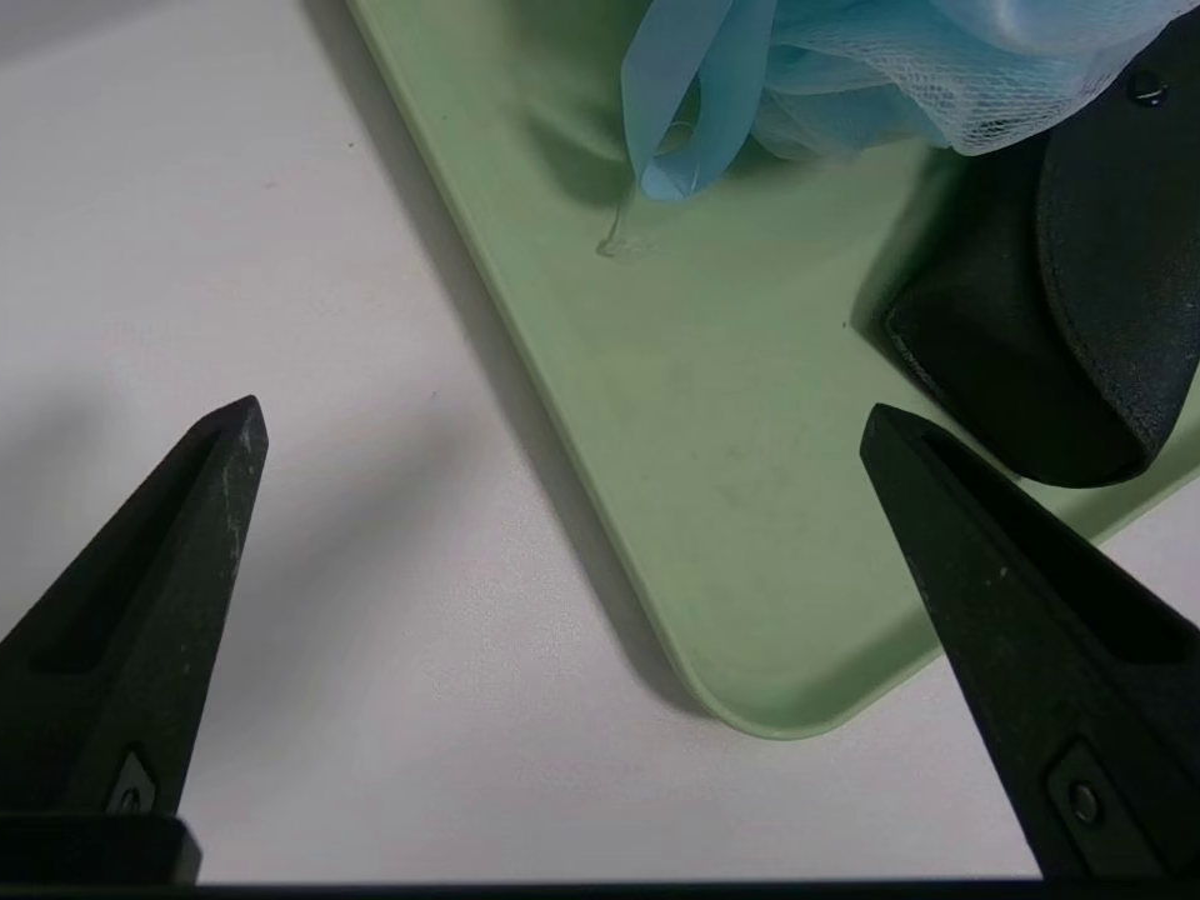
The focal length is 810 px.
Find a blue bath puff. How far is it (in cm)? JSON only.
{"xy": [901, 63], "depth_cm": 15.3}
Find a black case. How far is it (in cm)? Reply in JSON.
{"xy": [1115, 274], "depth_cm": 19.7}
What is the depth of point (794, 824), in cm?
21.1
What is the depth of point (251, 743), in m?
0.179
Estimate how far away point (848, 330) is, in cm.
21.8
